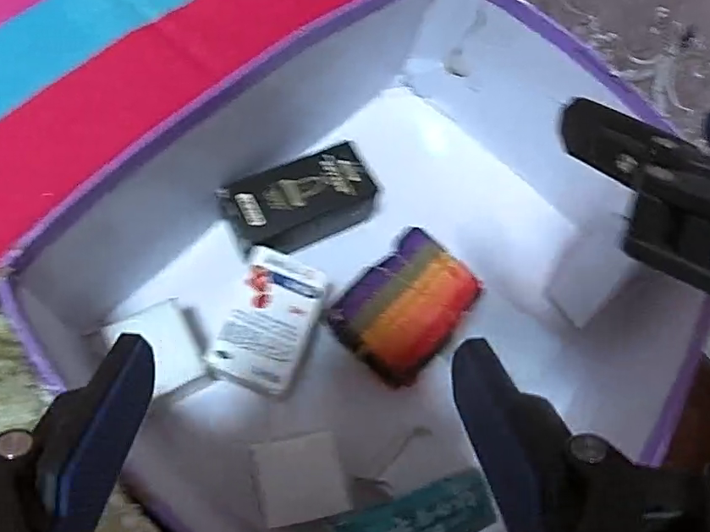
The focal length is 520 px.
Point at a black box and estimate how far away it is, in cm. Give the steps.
Location: (297, 194)
Edge pixels: (232, 228), (373, 177)
Span in pixels = √((373 − 232)² + (228 − 177)²) = 150 px
Physical span ≈ 8.5 cm
Depth = focal length × physical span ÷ span in pixels = 520 × 8.5 ÷ 150 = 29.5 cm
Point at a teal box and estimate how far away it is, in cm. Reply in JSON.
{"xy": [412, 523], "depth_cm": 18.8}
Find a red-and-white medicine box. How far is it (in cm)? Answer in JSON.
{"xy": [266, 325], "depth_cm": 24.8}
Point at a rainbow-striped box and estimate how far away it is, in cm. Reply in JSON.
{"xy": [407, 308], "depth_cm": 26.8}
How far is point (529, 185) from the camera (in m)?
0.352
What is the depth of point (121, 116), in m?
0.221
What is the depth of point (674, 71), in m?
0.711
